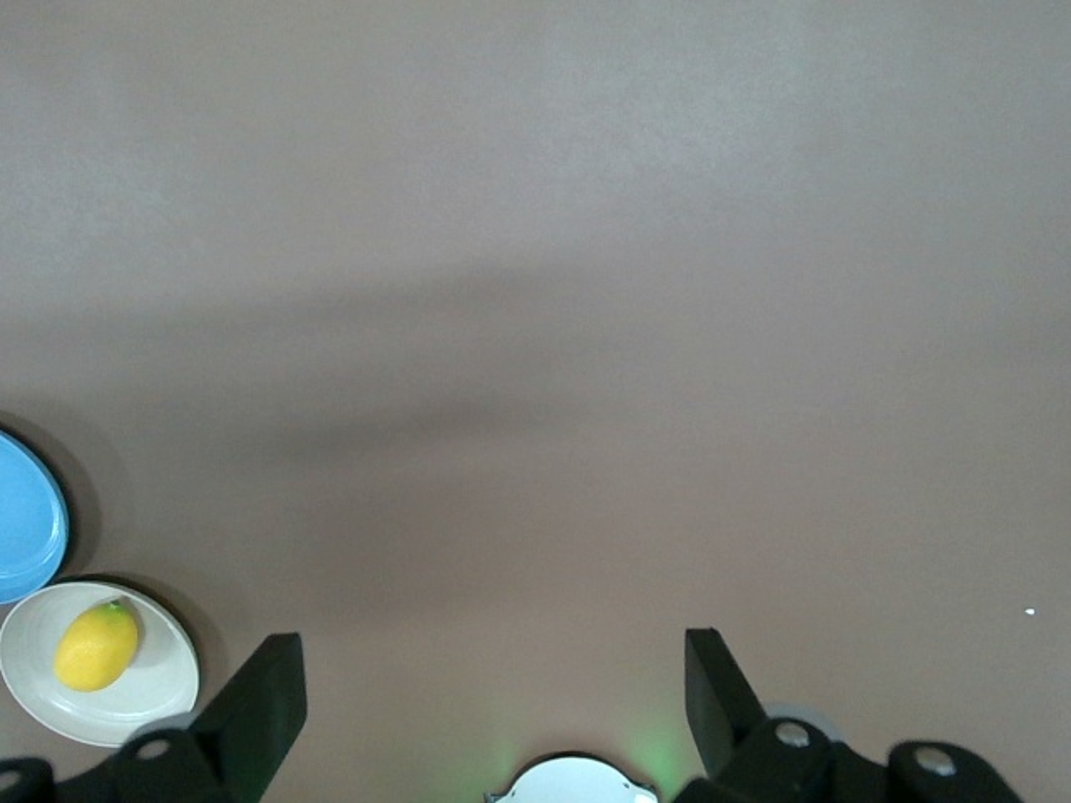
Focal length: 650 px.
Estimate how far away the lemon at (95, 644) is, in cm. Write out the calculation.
Actual size ~ 6.4 cm
Edges: (69, 625), (127, 669)
Size in the image = sqrt((127 - 69)**2 + (669 - 625)**2) = 73 px
Distance from the camera = focal length * actual size / size in the image = 650 * 6.4 / 73 = 57.0 cm
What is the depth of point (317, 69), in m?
0.487
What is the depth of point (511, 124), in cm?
49.6
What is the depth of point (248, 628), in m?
0.638
